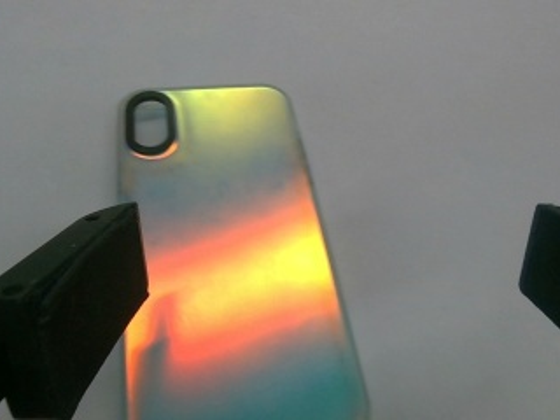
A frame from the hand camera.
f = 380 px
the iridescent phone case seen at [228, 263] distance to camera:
14.6 centimetres
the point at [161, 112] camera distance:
17.3 centimetres
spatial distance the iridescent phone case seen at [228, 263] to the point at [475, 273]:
10.5 centimetres
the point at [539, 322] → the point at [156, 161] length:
17.4 centimetres
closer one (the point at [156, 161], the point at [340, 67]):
the point at [156, 161]
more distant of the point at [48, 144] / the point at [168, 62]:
the point at [168, 62]
